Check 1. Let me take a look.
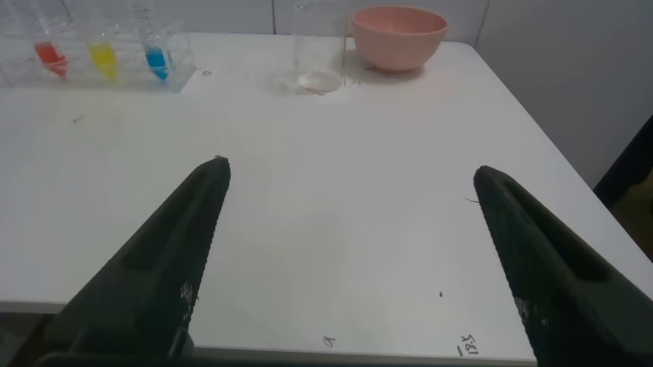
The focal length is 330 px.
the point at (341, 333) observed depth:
218 mm
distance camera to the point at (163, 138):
380 mm
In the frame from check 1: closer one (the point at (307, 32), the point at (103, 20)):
the point at (307, 32)
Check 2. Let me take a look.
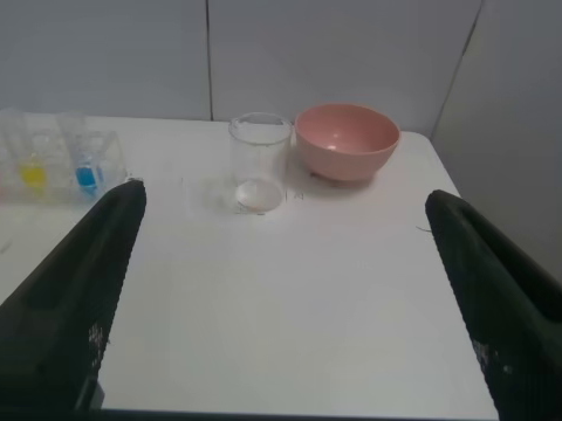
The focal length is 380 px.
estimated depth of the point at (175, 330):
361 mm
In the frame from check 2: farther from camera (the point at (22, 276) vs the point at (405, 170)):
the point at (405, 170)
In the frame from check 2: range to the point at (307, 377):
338 mm
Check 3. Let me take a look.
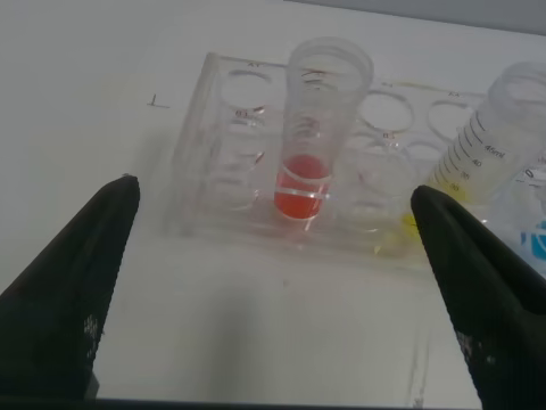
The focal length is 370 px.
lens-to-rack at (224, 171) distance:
238 mm
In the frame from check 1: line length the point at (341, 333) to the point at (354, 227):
93 mm
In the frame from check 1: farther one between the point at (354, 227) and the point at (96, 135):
the point at (96, 135)
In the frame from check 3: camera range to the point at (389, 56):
327 mm
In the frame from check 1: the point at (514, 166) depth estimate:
358 mm
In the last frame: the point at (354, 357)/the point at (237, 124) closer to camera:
the point at (354, 357)
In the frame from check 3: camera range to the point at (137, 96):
274 mm
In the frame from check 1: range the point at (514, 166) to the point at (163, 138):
394 mm
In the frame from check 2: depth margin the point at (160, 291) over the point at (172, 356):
53 mm
